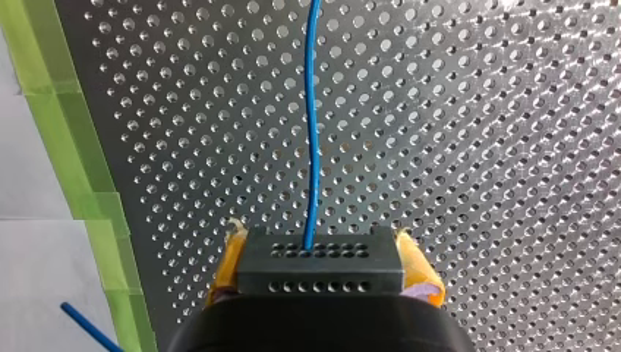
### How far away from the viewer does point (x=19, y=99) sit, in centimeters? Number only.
37.7

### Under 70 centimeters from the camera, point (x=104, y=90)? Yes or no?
Yes.

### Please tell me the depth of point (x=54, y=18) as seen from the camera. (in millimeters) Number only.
350

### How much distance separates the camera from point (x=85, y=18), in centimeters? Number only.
34.9

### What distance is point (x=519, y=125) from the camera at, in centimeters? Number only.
37.1

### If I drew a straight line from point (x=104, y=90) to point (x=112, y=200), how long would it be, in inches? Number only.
4.0

